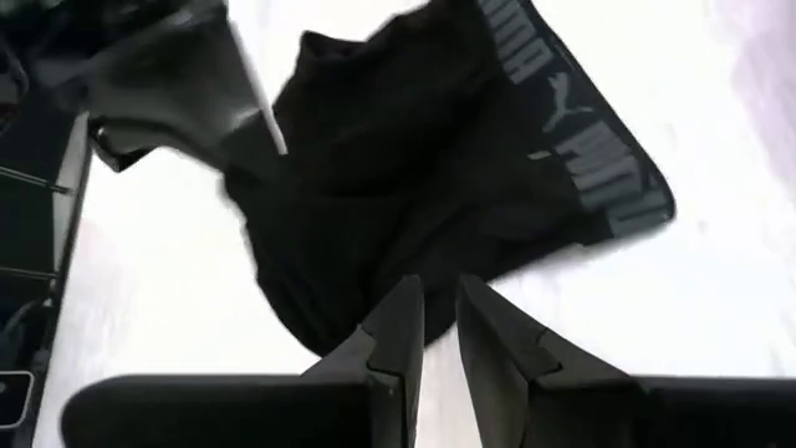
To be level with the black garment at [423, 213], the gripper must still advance thirteen centimetres.
